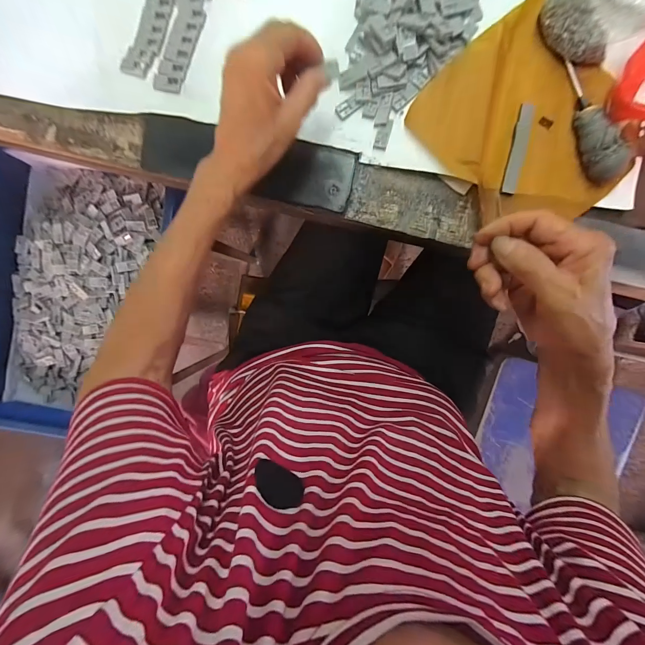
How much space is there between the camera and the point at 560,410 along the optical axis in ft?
0.900

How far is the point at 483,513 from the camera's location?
0.249 metres

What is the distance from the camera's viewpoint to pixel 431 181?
31.3cm

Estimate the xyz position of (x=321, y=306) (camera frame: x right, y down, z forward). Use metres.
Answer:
(-0.002, -0.019, 0.384)

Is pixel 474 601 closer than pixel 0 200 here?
Yes

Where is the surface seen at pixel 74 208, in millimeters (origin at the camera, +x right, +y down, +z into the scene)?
(-384, -176, 478)

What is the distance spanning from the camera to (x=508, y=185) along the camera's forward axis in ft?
0.992

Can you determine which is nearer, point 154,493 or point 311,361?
point 154,493

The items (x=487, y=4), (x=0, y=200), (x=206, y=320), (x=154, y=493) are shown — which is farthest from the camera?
(x=206, y=320)

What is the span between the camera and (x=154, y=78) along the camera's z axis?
315 mm

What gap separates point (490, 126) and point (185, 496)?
1.271ft

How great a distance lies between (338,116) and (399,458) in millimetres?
330

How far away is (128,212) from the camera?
0.473m

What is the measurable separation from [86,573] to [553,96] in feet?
1.591

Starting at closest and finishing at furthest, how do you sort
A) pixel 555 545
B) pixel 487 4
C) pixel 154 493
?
pixel 154 493 < pixel 555 545 < pixel 487 4

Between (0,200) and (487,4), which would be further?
(0,200)

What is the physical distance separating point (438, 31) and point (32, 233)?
61.4 cm

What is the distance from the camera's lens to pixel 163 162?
12.40 inches

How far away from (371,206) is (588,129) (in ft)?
0.678

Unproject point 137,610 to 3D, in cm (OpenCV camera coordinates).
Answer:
(-7.3, 11.5, 12.3)

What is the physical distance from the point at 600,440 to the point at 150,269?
396 mm

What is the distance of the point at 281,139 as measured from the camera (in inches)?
9.26

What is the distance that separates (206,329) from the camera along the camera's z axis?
1.030 metres
